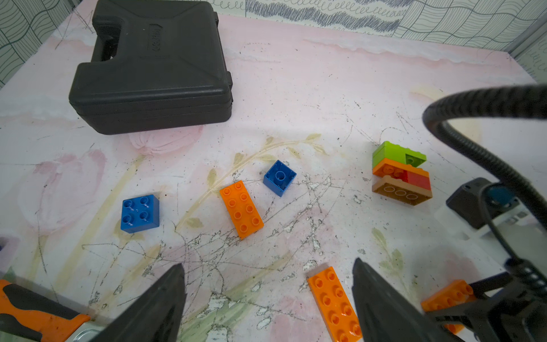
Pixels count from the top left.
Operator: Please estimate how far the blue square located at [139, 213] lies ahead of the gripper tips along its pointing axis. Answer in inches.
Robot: Approx. 3.9 in.
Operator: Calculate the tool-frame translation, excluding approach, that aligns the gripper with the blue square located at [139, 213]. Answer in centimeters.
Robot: It's 13.9 cm left and 4.7 cm down in the gripper's frame.
